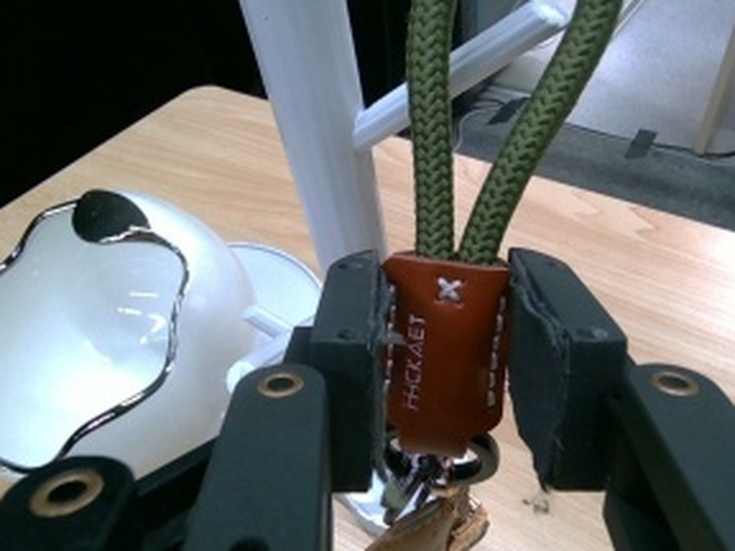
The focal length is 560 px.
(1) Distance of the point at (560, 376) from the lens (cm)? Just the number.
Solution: 7.4
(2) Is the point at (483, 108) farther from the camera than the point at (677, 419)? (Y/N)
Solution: Y.
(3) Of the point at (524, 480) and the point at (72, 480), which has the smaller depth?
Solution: point at (72, 480)
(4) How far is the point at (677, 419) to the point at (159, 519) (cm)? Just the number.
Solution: 6.2
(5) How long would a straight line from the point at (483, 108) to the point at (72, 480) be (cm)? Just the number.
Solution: 165.4
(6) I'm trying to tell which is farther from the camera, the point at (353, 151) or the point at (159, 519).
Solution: point at (353, 151)
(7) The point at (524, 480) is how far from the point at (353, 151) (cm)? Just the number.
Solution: 19.0
